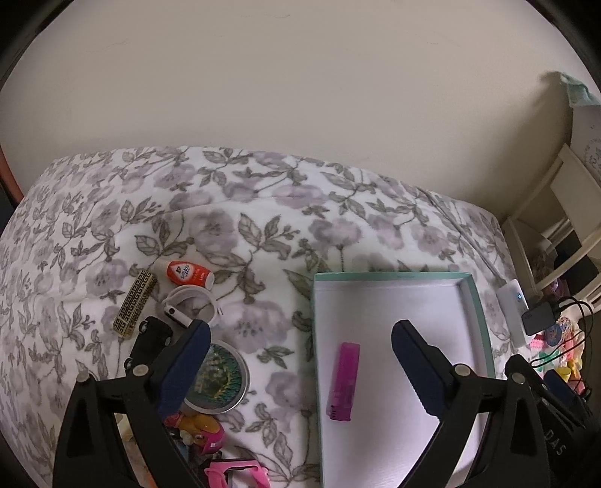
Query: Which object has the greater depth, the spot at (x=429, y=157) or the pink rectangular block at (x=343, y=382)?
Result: The spot at (x=429, y=157)
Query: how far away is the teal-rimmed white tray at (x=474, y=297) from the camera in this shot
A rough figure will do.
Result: About 24 centimetres
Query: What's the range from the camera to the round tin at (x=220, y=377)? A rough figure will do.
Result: About 17 centimetres
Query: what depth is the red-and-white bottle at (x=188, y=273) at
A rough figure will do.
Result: About 22 centimetres
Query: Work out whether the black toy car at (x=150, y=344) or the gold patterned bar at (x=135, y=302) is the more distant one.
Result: The gold patterned bar
